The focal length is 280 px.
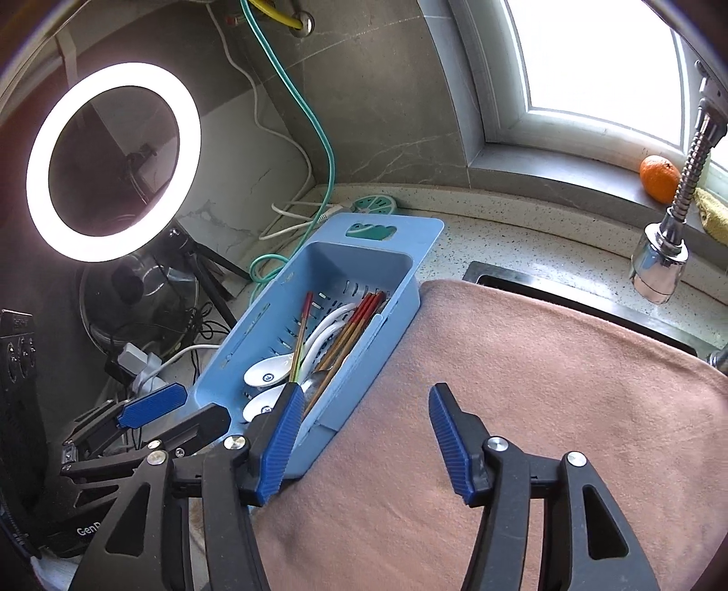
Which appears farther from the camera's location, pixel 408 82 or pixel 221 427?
pixel 408 82

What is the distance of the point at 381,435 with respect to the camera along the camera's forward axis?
0.749 ft

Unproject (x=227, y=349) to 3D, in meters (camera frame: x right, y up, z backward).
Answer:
(-0.168, -0.040, -0.311)

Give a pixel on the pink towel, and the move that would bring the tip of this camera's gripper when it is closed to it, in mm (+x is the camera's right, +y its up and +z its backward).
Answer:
[523, 386], offset (133, -23, -78)

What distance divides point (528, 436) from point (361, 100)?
479mm

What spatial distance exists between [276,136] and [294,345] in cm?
41.6

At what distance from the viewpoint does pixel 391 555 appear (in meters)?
0.160

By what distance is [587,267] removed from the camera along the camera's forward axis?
0.283 meters

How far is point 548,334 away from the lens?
0.223 m

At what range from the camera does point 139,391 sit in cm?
38.1

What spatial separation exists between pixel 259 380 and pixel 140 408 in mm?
183

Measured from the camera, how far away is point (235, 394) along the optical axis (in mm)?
328

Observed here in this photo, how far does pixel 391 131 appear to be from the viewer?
1.210 feet

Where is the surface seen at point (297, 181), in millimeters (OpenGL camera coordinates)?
(-146, 288, -539)

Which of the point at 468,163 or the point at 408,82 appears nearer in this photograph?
the point at 408,82

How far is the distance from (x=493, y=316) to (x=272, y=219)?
0.460m

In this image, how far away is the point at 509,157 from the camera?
340 mm

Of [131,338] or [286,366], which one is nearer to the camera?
[286,366]
